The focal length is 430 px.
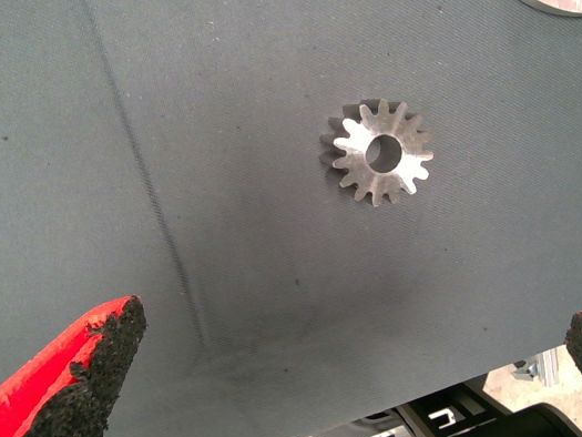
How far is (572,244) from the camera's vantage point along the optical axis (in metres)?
0.21

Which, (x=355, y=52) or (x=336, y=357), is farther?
(x=336, y=357)

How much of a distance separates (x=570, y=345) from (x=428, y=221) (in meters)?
0.10

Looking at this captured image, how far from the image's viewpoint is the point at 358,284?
0.643 ft

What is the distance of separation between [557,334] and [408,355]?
0.09 m

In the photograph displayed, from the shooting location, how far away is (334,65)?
17.3 cm

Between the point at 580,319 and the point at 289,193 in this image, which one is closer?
the point at 580,319

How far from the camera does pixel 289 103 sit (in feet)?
0.57

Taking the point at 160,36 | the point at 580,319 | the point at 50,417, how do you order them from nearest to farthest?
the point at 50,417, the point at 580,319, the point at 160,36

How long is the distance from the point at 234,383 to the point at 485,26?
0.629 ft

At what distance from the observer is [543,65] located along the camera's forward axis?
0.612ft

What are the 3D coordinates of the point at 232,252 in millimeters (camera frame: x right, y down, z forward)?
(-24, 14, 183)

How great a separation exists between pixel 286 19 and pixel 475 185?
110mm

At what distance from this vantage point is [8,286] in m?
0.17

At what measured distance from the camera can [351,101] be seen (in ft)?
0.58

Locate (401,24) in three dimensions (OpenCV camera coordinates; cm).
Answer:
(4.5, -7.9, 17.3)

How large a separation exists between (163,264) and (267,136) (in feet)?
0.22

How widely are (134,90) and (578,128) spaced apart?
0.20 m

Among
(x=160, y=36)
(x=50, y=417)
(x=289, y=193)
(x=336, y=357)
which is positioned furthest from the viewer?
(x=336, y=357)

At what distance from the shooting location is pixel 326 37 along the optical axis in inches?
6.69

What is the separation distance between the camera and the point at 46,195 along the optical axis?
167 mm

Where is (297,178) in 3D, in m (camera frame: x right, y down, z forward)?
(0.003, -0.017, 0.181)

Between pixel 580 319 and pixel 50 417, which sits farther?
pixel 580 319
